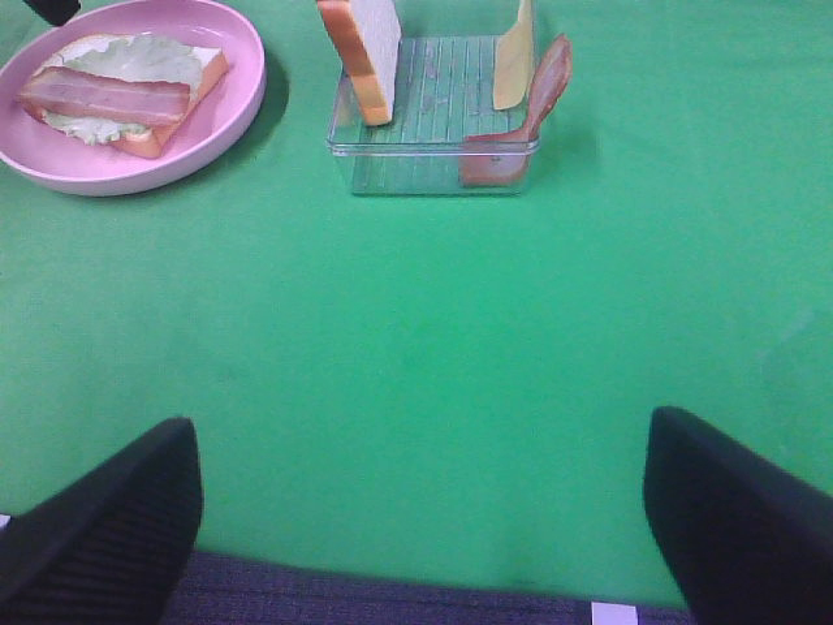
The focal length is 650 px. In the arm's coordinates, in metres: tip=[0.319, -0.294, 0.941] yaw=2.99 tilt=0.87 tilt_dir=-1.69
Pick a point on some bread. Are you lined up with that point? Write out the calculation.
Bread: at (362, 26)
Spot straight below the gripper: (424, 573)
Offset right in the picture ~ -0.035 m
Offset up in the picture ~ 0.318 m
Picture right, in the arm's axes = (cos(yaw), sin(yaw)) = (cos(2.99), sin(2.99)) = (-0.989, 0.151)
Picture up, in the arm's axes = (-sin(yaw), cos(yaw)) = (-0.151, -0.989)
Move = offset right * picture right + offset up * picture up = -0.035 * (-0.989, 0.151) + 0.318 * (-0.151, -0.989) = (-0.013, -0.320) m
Goal = tip + move = (0.319, -0.294) + (-0.013, -0.320) = (0.306, -0.614) m
Length of the move = sqrt((-0.013)**2 + (-0.320)**2) = 0.320 m
Lined up (within 0.02 m)? 0.320 >= 0.02, so no
